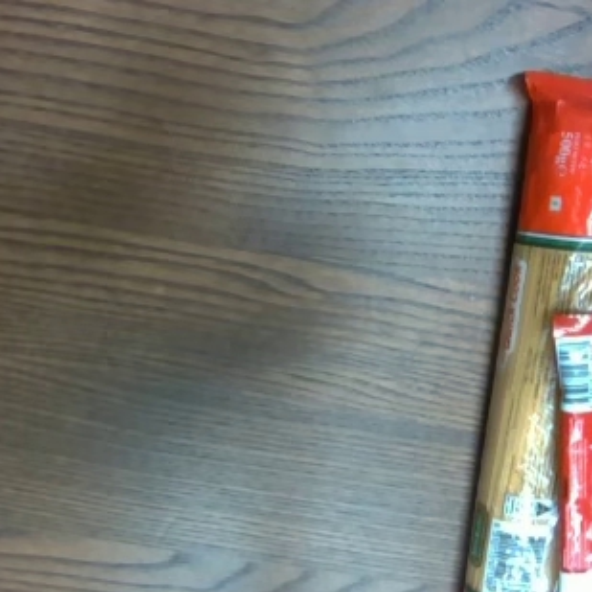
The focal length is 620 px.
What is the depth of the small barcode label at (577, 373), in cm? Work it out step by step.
Real size ≈ 3.2 cm
Edges: (575, 338), (581, 412)
Apparent size = sqrt((581 - 575)^2 + (412 - 338)^2) = 74 px
Depth = focal length * real size / apparent size = 620 * 3.2 / 74 = 26.8 cm
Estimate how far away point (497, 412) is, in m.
0.29
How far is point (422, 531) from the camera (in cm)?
32.7
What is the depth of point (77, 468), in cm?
31.6
